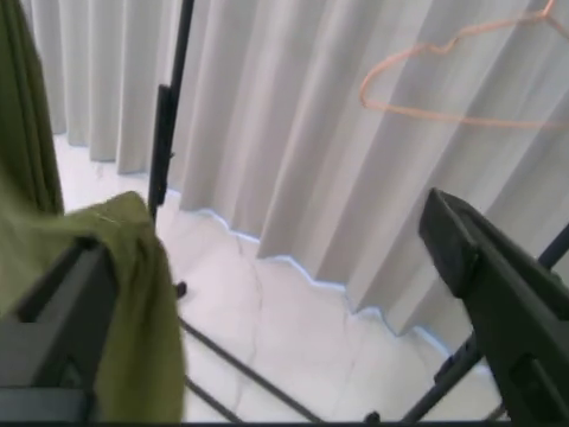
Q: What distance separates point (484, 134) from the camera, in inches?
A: about 43.2 in
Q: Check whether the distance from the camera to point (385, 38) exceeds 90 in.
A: no
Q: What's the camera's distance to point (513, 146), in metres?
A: about 1.070 m
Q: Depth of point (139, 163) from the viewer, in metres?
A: about 1.731 m
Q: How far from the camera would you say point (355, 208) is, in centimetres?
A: about 135.4 cm
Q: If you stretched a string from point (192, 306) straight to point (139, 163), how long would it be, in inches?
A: about 31.9 in
